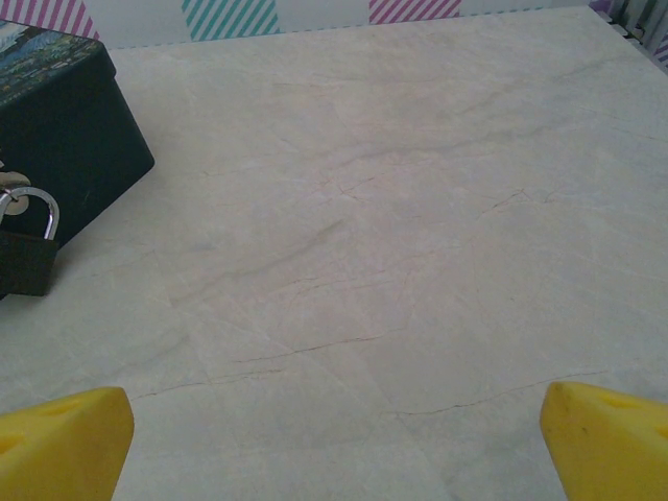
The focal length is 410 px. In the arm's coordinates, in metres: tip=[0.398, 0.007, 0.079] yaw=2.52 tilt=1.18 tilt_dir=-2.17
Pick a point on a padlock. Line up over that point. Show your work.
Padlock: pixel (26, 255)
Spot straight below the gripper: (345, 478)
Error right in the picture ≈ -0.148 m
Error up in the picture ≈ 0.090 m
Picture right, in the arm's axes = (cos(yaw), sin(yaw)) = (cos(2.52), sin(2.52)) = (-0.813, 0.582)
Picture up, in the arm's axes = (-sin(yaw), cos(yaw)) = (-0.582, -0.813)
Move = error right · picture right + error up · picture up = -0.148 · (-0.813, 0.582) + 0.090 · (-0.582, -0.813) = (0.068, -0.159) m
Target = tip + move = (0.398, 0.007) + (0.068, -0.159) = (0.466, -0.152) m
Distance to move = √(0.068² + (-0.159)²) = 0.173 m
Already lined up (within 0.02 m)? 0.173 ≥ 0.02, so no
